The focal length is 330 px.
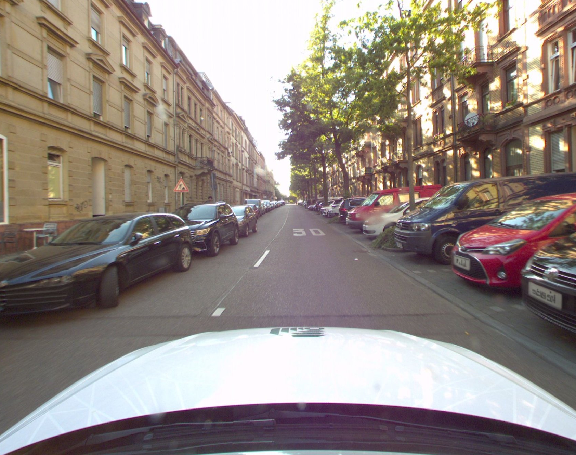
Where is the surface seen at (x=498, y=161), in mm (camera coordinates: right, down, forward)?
(11055, -3454, 17053)

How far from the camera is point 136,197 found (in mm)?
19545

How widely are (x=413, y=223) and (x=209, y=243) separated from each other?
5571 millimetres

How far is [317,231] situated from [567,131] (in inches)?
441

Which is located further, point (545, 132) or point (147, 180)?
point (147, 180)

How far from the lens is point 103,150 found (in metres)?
16.1

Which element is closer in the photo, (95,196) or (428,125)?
(95,196)

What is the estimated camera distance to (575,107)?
11911 mm

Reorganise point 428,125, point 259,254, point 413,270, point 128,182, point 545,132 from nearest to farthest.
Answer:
point 413,270 < point 259,254 < point 545,132 < point 128,182 < point 428,125

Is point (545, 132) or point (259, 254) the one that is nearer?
point (259, 254)

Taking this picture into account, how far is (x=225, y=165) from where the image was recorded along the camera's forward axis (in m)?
45.5

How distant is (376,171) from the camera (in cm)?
4088

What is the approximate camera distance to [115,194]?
1728cm

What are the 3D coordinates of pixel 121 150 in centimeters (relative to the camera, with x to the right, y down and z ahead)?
(-896, -413, 1776)

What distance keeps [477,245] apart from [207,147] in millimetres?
33385

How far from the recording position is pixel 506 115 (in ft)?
52.7

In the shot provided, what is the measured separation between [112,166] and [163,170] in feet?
22.0

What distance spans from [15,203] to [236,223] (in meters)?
7.30

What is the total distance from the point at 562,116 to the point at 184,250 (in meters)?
14.8

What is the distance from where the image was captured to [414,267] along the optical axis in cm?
756

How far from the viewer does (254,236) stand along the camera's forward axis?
15.6 meters

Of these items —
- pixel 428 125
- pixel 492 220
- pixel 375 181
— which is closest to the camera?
pixel 492 220

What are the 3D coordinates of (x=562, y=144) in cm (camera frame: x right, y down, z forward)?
(1107, -330, 1296)
